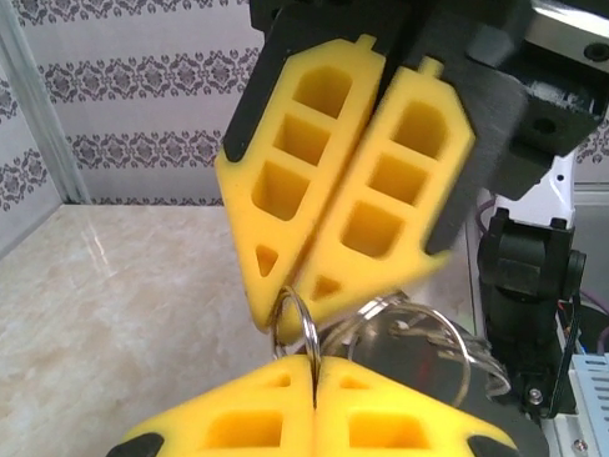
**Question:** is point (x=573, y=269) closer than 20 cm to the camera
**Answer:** Nope.

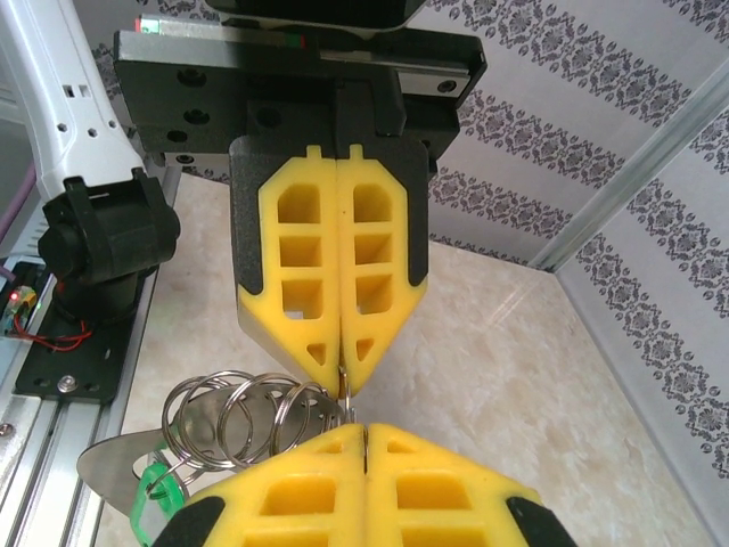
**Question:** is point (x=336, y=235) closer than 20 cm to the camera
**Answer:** Yep.

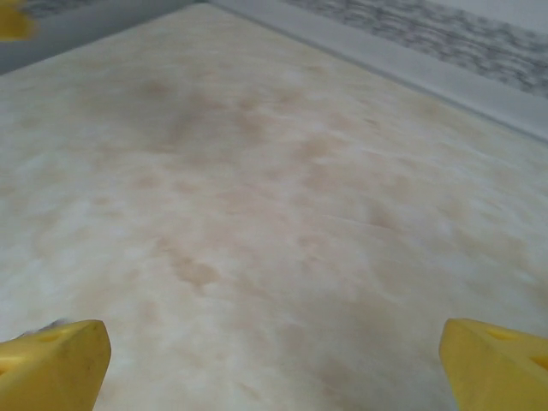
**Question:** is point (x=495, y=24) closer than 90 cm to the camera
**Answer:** Yep.

